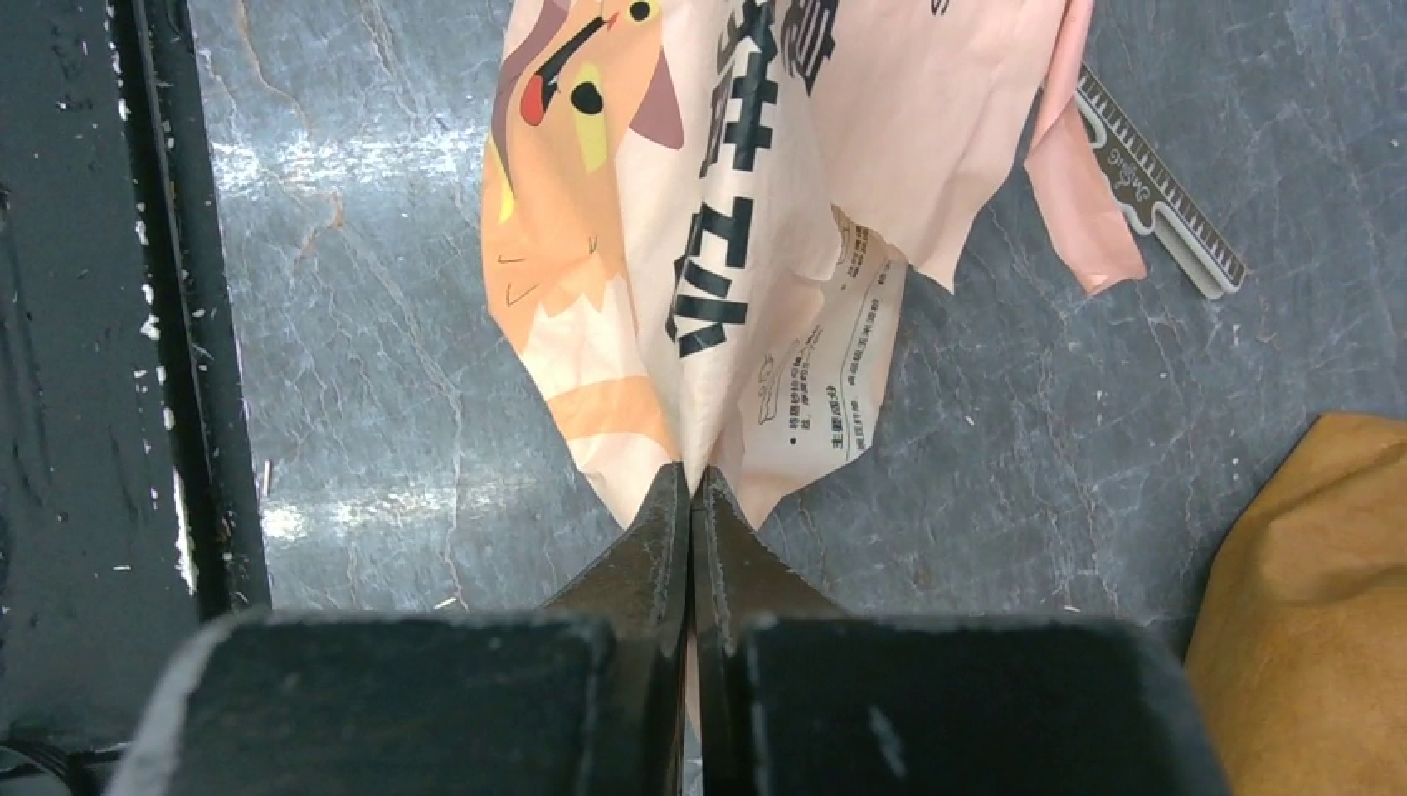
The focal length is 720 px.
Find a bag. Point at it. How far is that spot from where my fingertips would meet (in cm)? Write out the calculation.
Where the fingertips would meet: pixel (690, 484), depth ≈ 14.9 cm
Bag: pixel (749, 150), depth ≈ 11.5 cm
Ahead = object depth - fingertip depth = 11.5 - 14.9 = -3.4 cm
Right of the fingertips ≈ 1.0 cm
Down from the fingertips ≈ -5.8 cm
Distance = sqrt(ahead^2 + right^2 + down^2) = sqrt((-3.4)^2 + 1.0^2 + (-5.8)^2) = 6.8 cm
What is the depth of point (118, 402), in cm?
24.7
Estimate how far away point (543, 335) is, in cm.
18.1
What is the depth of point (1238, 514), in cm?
32.5
